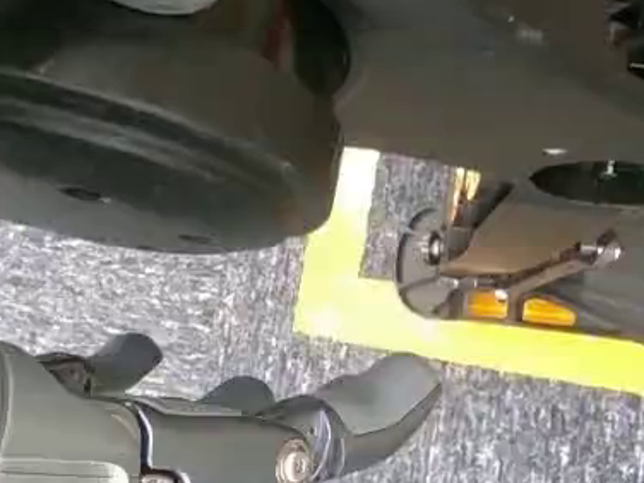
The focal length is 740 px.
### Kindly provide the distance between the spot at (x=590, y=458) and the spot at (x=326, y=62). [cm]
approximately 26.2 cm

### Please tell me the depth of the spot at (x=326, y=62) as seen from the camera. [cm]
approximately 10.4 cm

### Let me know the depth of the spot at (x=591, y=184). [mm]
approximately 173 mm

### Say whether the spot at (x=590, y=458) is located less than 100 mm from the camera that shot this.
nope

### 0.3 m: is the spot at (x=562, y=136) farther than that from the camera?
nope

